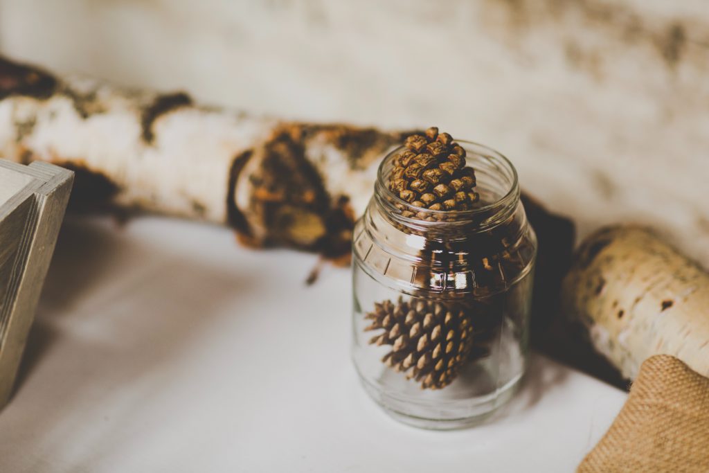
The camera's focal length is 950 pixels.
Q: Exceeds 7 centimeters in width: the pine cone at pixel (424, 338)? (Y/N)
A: N
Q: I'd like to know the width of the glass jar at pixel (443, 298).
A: ~8.5 centimeters
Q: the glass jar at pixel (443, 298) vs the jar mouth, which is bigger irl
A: the glass jar
